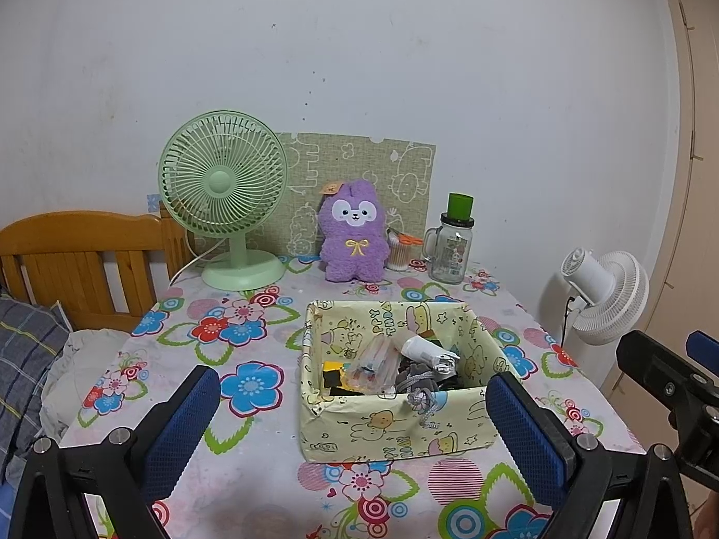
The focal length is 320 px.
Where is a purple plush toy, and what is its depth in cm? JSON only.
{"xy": [352, 232], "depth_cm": 62.2}
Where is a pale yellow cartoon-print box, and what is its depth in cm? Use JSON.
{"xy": [395, 413], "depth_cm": 23.3}
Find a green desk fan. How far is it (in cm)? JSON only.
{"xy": [226, 195], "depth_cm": 46.0}
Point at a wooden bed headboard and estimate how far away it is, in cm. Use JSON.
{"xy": [83, 257], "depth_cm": 64.9}
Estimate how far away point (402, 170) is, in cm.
69.8
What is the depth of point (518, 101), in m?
0.64
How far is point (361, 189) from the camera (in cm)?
67.4
